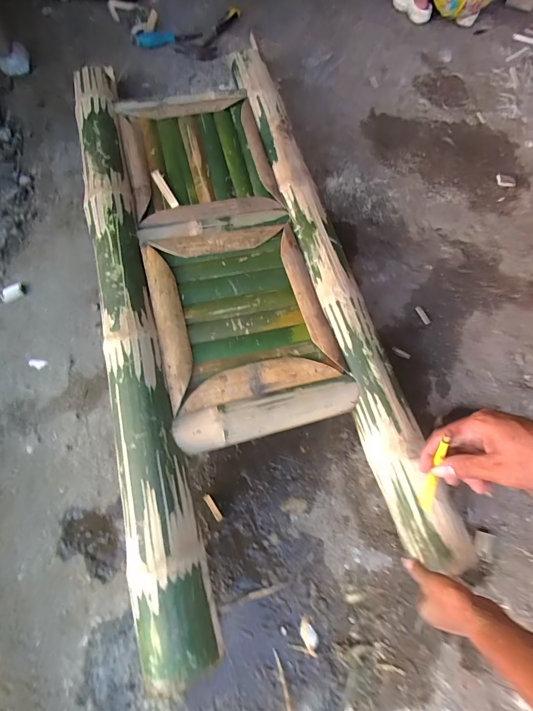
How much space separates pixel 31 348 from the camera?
2.470ft

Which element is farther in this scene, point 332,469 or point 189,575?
point 332,469

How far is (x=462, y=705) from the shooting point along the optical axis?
0.560m

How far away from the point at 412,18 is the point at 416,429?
4.953 ft

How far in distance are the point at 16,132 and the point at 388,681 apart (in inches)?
61.25

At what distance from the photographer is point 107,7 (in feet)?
3.901

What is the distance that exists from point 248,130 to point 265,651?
1073mm

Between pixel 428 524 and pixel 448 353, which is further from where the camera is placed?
pixel 448 353

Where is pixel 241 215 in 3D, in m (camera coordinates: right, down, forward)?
(-0.055, -0.304, 0.757)

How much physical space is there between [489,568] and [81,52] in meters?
1.783

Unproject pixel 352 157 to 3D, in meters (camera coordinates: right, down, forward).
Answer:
(0.242, -0.556, 0.980)

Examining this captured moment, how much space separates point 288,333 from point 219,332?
0.433ft

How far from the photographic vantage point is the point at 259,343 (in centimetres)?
65.4

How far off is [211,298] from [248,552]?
47.7cm

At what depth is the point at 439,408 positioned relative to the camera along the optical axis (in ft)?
2.413

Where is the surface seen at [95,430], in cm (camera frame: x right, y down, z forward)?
(-34.1, 14.9, 69.4)

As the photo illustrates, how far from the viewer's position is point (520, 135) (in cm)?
108.0

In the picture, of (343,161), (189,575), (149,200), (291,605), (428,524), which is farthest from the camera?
(343,161)

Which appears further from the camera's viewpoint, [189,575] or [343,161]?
[343,161]

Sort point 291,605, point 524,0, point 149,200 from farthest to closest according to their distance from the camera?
point 524,0 > point 149,200 > point 291,605

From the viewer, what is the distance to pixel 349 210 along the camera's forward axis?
90.8 cm

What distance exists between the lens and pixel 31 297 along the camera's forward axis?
2.610 ft

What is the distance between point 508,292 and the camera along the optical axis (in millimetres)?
839
